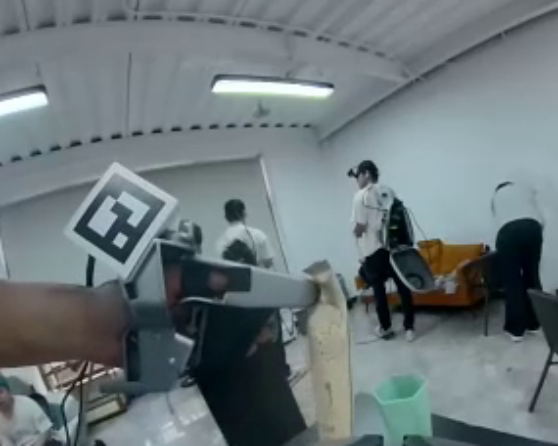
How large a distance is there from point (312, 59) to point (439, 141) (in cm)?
156.4

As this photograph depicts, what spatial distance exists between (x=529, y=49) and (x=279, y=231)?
361.3 centimetres

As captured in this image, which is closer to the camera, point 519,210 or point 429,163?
point 519,210

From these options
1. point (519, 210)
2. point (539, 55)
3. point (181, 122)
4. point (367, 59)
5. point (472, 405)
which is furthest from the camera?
point (181, 122)

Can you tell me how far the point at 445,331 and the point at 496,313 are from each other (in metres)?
0.537

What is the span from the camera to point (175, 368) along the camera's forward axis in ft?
0.696

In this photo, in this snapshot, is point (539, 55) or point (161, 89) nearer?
point (539, 55)

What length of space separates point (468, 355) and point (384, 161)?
2663 mm

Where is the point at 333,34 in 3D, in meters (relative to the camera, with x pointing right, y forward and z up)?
(0.368, 2.536, 1.696)

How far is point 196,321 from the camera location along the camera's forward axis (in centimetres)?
23.4

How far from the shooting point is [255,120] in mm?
4120

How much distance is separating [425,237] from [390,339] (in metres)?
1.417

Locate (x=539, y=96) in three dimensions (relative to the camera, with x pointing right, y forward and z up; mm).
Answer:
(2156, 1945, 1303)

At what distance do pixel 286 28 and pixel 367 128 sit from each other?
1.846 m

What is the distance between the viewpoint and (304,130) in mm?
4557

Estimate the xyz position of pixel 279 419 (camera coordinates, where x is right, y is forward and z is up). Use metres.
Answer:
(-0.061, 1.285, -0.937)

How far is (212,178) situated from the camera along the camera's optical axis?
4149 millimetres

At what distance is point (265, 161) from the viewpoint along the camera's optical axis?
4.301 metres

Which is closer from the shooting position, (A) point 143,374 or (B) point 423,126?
(A) point 143,374

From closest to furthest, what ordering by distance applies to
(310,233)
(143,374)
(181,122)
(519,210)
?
(143,374) < (519,210) < (181,122) < (310,233)

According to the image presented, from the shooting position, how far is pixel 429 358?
1.791 metres

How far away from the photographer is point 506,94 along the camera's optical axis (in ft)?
7.289

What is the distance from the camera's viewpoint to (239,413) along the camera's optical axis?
1246 millimetres
